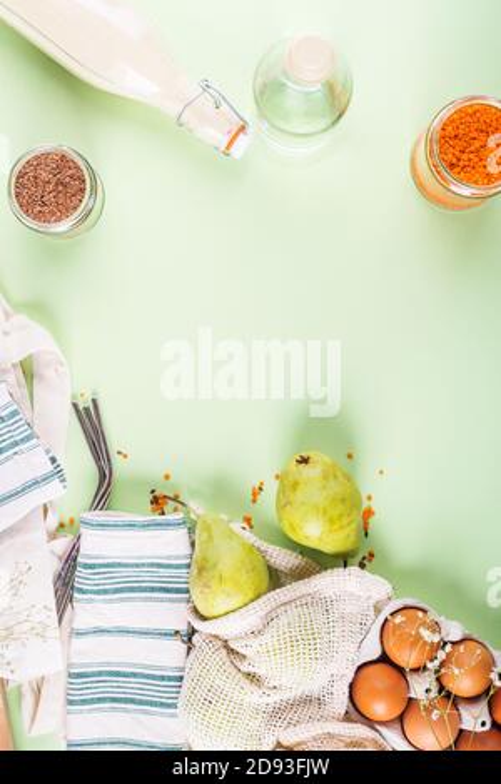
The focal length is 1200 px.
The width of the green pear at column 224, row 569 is 2.7 inches.
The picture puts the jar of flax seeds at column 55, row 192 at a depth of 45.1 inches.
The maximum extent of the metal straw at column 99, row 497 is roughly 8.9 inches.
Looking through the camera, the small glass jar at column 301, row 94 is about 44.2 inches away.
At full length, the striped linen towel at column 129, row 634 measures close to 8.8 inches.
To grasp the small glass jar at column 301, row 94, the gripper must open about 3.6 inches.
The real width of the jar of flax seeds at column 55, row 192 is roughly 3.4 inches.
